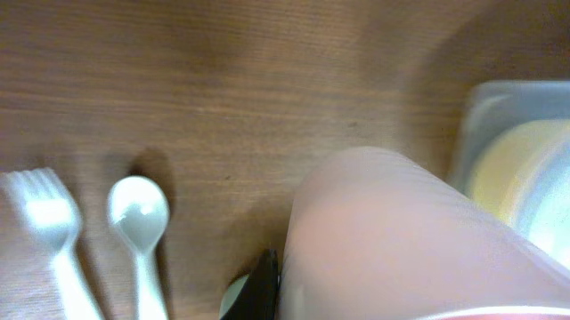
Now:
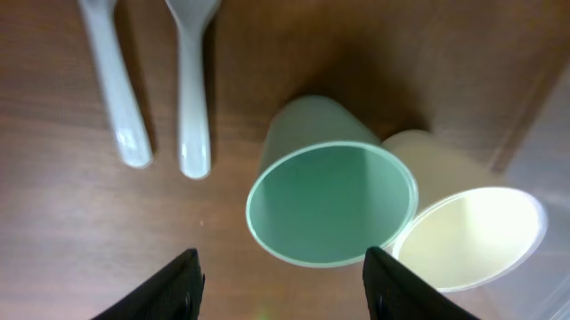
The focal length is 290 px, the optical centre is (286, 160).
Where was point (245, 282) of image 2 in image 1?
out of view
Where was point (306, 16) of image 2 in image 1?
[238, 221]
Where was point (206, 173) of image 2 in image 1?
out of view
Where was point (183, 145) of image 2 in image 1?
out of view
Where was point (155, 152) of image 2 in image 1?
out of view
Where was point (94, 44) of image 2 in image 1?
[56, 273]
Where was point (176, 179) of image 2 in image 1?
out of view
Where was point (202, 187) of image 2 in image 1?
out of view
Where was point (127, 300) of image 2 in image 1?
on the gripper
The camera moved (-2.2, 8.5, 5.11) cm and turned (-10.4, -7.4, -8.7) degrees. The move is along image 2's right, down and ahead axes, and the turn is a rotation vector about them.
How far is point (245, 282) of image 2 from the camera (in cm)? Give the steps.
In image 1: out of view, so can't triangulate
Depth by eye ≈ 29.2 cm
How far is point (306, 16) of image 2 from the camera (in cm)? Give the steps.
In image 1: (238, 221)
Lens distortion: small
Corrected for the turn = (238, 221) rotated by (10.4, 7.4, 8.7) degrees = (272, 162)
Shift in y = 162 - 16 = 146 px
Pixels from centre = 162 - 160 = 2 px
Depth = (focal length × move down - pixels from centre × move ahead) / shift = (290 × 8.5 - 2 × 5.11) / 146 = (2465 - 10.22) / 146 = 2454.78 / 146 = 16.8 cm
